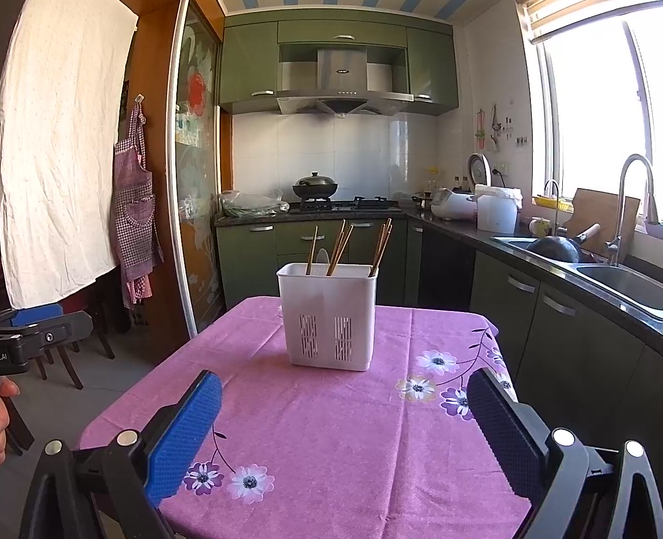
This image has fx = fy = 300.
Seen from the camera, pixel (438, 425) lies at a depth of 32.7cm.
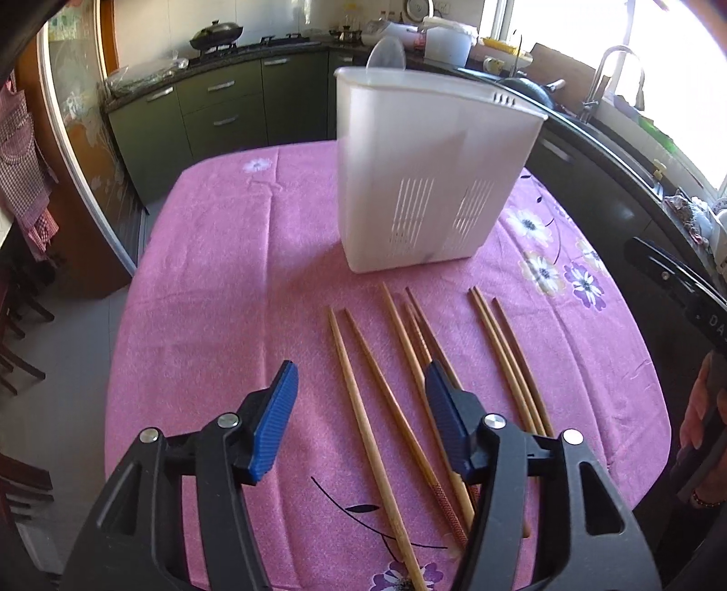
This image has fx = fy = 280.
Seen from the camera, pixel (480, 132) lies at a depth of 13.8cm.
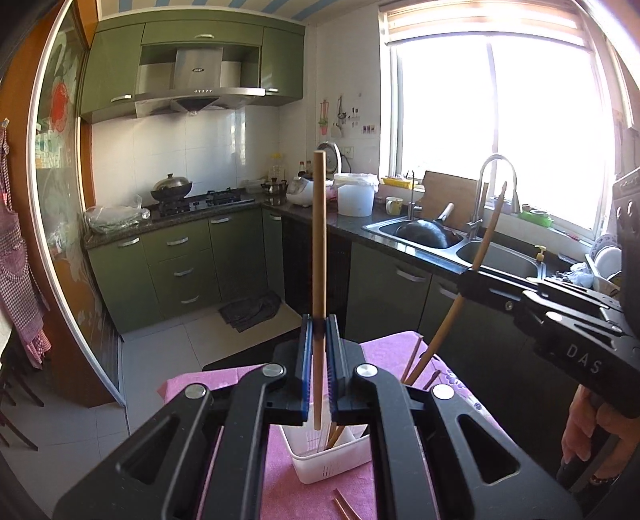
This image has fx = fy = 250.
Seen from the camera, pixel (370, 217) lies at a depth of 126.4cm.
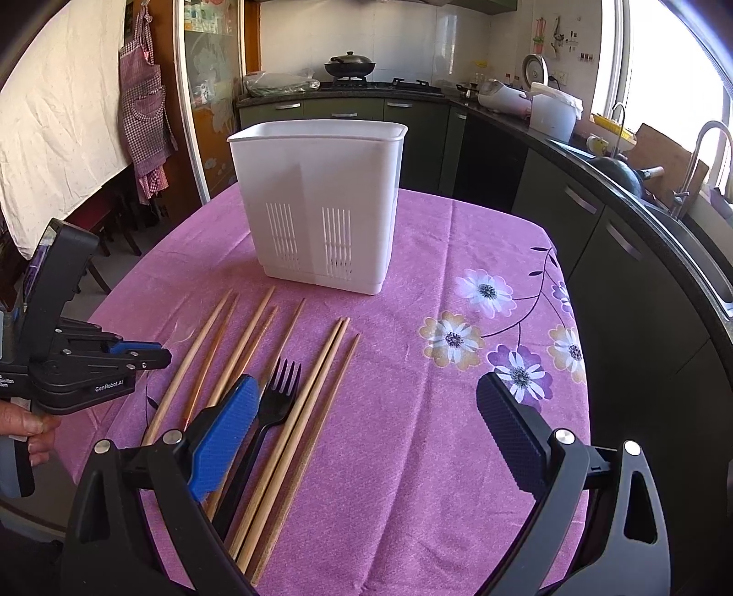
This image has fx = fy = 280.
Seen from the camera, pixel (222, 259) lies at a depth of 32.0cm.
